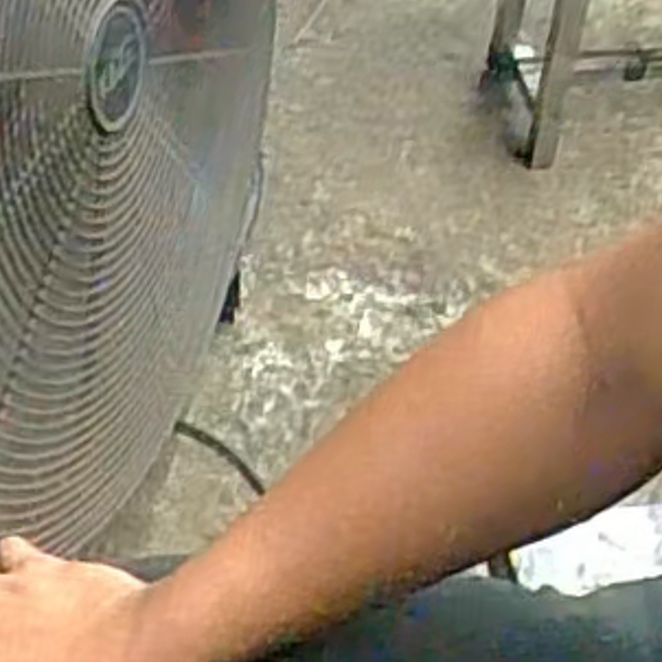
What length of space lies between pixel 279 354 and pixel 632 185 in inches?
17.24

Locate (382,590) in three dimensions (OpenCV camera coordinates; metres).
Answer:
(0.019, 0.098, 0.511)

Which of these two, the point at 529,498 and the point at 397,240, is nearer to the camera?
the point at 529,498

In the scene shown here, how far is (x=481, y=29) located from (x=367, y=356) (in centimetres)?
55.4

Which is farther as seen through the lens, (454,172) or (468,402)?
(454,172)

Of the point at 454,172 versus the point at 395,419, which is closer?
the point at 395,419

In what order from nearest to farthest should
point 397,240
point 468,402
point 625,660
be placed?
point 468,402
point 625,660
point 397,240

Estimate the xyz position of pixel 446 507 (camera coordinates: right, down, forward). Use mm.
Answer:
(41, 63, 486)

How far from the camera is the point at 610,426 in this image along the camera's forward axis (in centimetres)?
46.9

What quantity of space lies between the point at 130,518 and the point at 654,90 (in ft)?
2.51

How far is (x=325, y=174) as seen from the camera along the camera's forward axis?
140.8 cm

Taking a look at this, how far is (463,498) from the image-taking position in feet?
1.58

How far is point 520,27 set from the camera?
147.8 cm

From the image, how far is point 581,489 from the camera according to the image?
0.48 metres

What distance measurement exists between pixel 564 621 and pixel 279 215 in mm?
816

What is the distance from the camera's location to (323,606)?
508 mm

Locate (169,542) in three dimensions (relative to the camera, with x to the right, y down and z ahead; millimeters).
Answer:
(-131, 172, 1092)

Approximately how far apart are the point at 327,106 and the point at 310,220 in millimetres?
182

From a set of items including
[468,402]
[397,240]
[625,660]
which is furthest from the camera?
[397,240]

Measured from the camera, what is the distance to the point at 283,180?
139.7 cm

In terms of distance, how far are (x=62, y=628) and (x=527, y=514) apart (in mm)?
202

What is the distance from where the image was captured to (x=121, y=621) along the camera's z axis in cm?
53.9

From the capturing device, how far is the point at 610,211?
1390 millimetres
